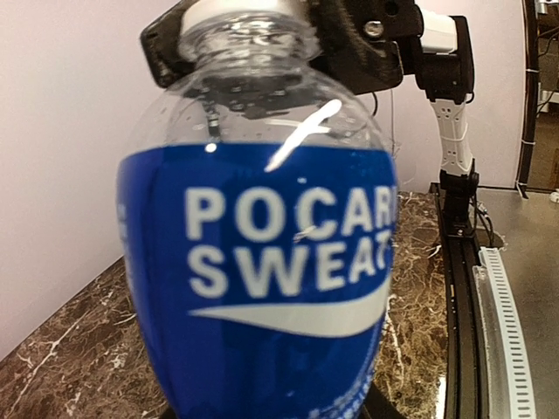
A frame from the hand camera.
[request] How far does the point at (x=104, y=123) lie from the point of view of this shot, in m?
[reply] 0.633 metres.
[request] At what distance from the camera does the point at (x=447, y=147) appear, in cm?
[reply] 49.0 centimetres.
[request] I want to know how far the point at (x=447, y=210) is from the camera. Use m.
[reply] 0.612 metres.
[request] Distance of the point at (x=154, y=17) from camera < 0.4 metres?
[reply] No.
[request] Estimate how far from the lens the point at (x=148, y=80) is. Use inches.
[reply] 29.3 inches.
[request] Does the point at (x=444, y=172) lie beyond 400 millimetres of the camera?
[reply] Yes.
